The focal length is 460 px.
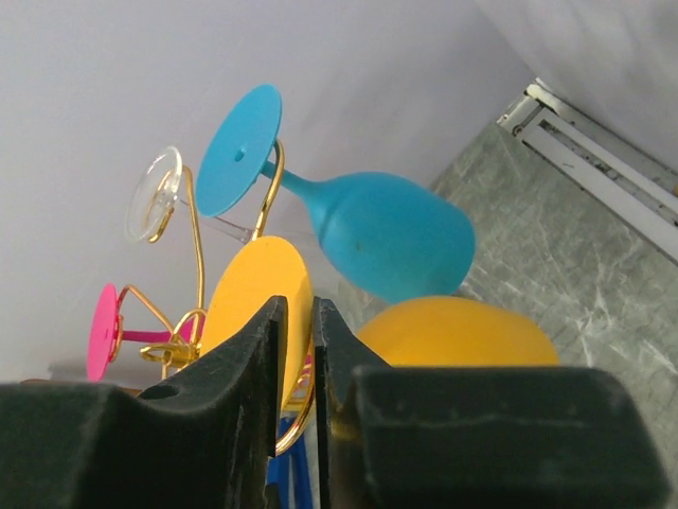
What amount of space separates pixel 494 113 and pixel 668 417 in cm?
35.3

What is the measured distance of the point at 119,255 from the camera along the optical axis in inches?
19.46

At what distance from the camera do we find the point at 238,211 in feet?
1.707

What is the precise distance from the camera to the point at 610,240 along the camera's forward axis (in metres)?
0.422

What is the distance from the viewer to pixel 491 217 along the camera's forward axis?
0.513 metres

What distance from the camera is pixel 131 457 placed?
0.125 ft

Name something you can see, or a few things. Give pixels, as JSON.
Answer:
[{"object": "yellow wine glass", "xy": [459, 334]}]

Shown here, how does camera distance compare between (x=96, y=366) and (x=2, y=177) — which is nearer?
(x=96, y=366)

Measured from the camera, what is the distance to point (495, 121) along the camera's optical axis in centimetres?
54.9

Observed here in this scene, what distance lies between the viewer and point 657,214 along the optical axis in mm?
412

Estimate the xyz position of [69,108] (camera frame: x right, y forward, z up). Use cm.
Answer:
(-23.1, 37.9, 12.4)

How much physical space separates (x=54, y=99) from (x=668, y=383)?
0.544 metres

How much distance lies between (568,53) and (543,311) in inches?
8.93

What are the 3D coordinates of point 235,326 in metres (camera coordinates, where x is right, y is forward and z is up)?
(-0.038, 0.166, -0.026)

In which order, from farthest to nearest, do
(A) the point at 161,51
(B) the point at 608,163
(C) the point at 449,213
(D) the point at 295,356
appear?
1. (B) the point at 608,163
2. (A) the point at 161,51
3. (C) the point at 449,213
4. (D) the point at 295,356

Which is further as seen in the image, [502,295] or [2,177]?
[502,295]

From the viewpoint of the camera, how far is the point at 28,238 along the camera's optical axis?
44.2 centimetres

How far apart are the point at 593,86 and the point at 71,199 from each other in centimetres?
48.2
